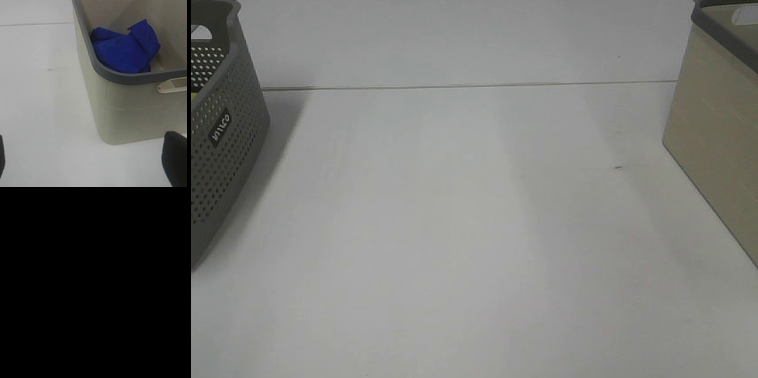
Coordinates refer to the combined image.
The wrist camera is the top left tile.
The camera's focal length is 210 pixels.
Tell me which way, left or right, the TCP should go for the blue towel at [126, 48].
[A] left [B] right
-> [B]
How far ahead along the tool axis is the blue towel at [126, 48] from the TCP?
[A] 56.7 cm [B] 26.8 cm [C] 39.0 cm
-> [C]
